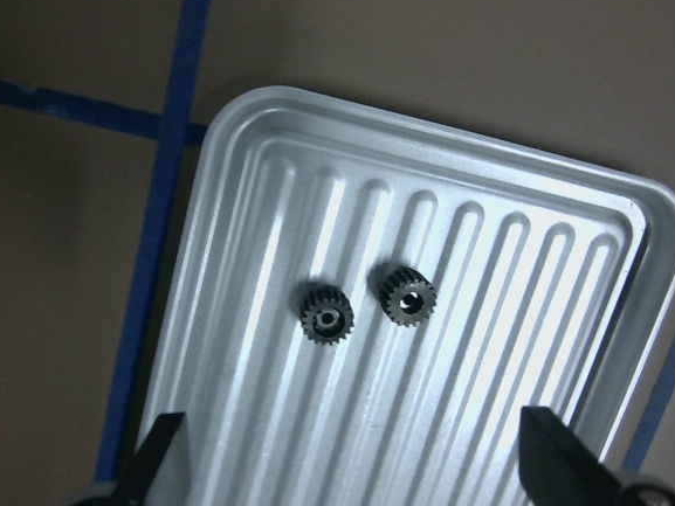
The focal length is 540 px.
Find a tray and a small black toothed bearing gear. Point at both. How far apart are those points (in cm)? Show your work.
Tray: pixel (550, 254), depth ~ 23.6 cm
Small black toothed bearing gear: pixel (407, 296), depth ~ 23.1 cm
Gap in the image plane ~ 6.5 cm
Depth gap = 23.6 - 23.1 = 0.5 cm
Straight-line distance = sqrt(gap in the image plane**2 + depth gap**2) = sqrt(6.5**2 + 0.5**2) = 6.5 cm
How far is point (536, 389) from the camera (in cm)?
25.1
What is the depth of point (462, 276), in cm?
23.6
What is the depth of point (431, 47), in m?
0.21
